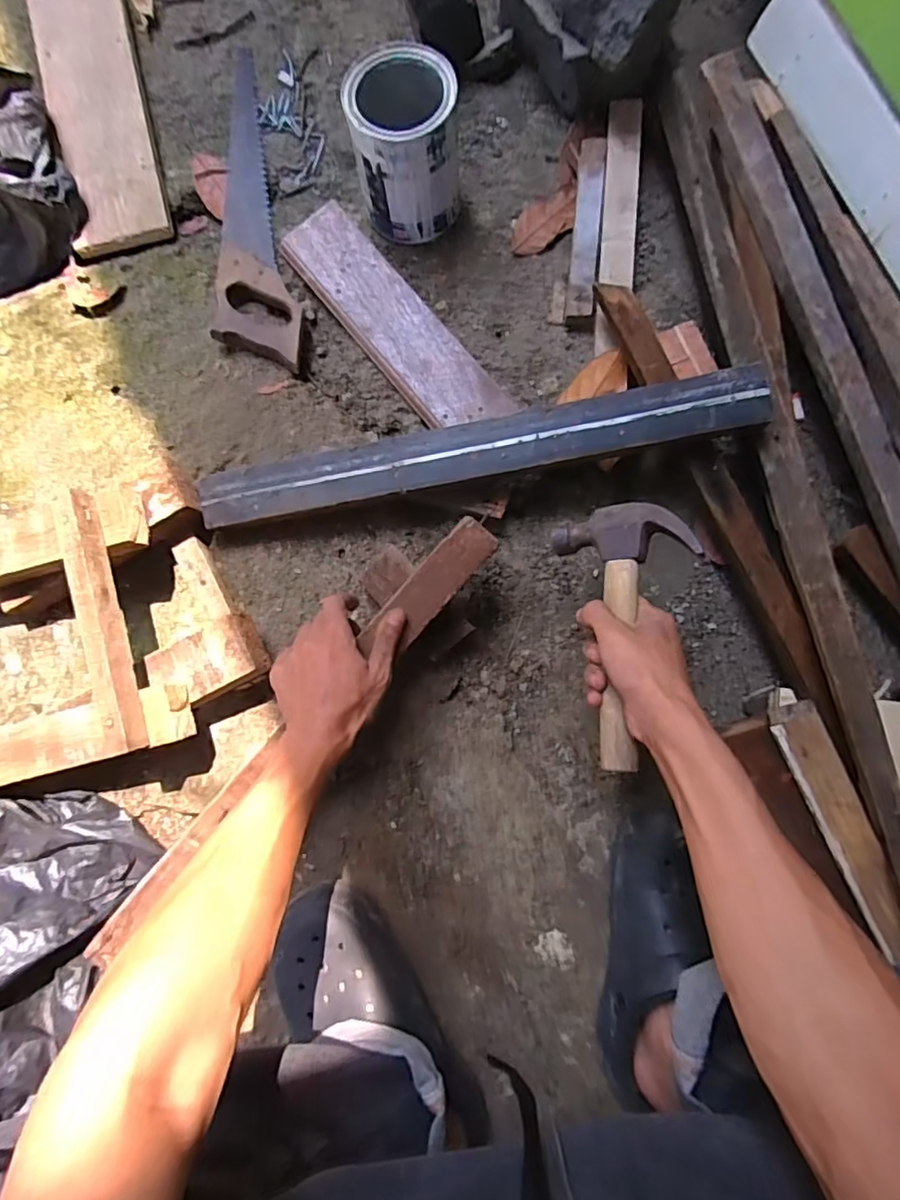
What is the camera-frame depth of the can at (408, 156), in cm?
60.6
